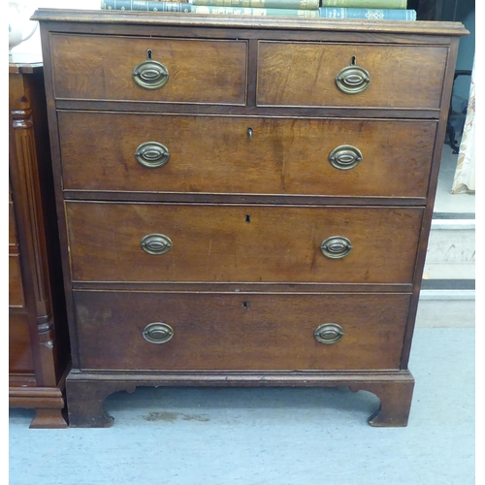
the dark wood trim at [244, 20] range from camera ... 1.5 meters
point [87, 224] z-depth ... 1.7 meters
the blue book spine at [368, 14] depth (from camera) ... 1.6 meters
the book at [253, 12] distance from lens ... 1.6 meters
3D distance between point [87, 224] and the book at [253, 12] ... 0.6 meters
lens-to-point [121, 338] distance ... 1.8 meters
